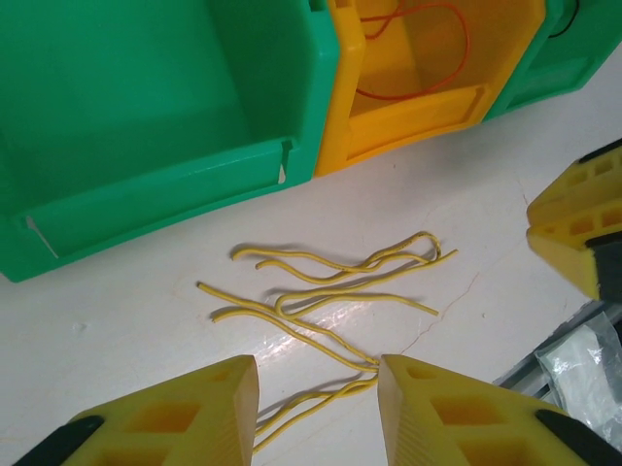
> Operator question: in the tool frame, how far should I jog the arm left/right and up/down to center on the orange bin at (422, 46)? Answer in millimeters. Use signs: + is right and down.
[+64, -74]
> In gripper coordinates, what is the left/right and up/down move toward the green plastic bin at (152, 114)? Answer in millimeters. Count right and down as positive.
[-74, -46]
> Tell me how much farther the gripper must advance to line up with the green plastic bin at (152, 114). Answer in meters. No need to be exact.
0.11
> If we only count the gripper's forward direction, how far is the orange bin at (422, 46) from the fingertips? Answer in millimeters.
187
